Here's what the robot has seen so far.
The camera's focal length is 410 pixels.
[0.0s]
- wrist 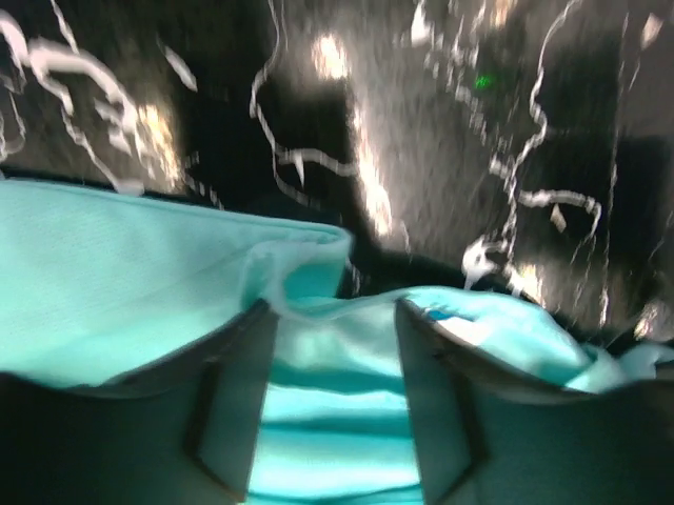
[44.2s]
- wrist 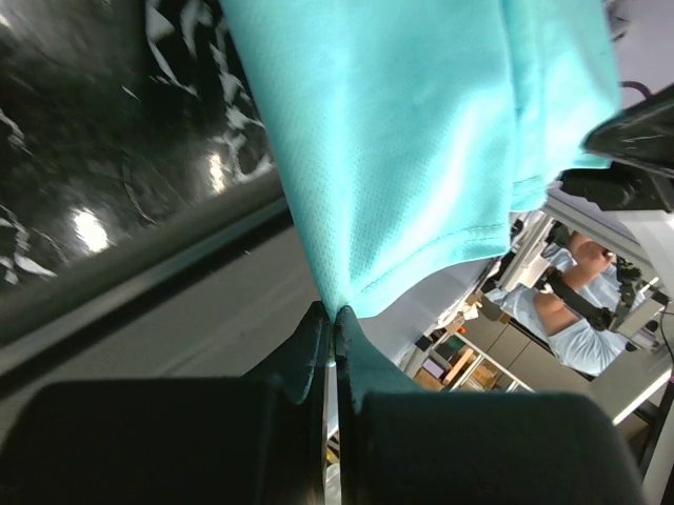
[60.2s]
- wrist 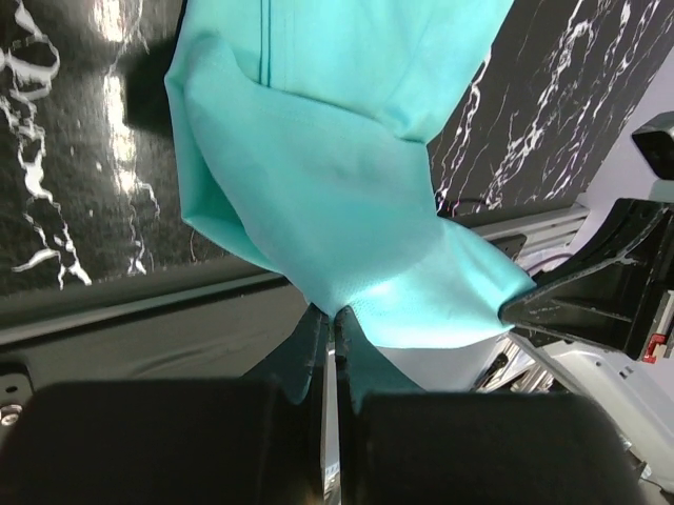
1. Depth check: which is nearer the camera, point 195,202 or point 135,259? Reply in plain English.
That would be point 195,202.
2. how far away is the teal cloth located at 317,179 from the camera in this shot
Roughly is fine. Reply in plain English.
It's roughly 0.24 m from the lens.
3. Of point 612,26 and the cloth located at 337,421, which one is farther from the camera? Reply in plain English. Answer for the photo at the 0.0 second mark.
the cloth located at 337,421
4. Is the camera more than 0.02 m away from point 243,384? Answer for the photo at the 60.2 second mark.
Yes.
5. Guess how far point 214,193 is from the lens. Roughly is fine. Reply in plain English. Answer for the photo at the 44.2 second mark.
Approximately 0.17 m.
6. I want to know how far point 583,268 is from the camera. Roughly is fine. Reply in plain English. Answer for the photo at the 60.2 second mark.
It's about 0.27 m away.
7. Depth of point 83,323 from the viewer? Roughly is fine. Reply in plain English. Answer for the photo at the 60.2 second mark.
0.28 m or so.
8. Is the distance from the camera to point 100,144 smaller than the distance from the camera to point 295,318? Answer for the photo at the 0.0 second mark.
Yes.
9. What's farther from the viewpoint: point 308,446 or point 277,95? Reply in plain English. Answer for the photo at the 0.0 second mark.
Point 308,446, it's more distant.
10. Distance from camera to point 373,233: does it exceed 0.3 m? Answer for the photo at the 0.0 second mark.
No.
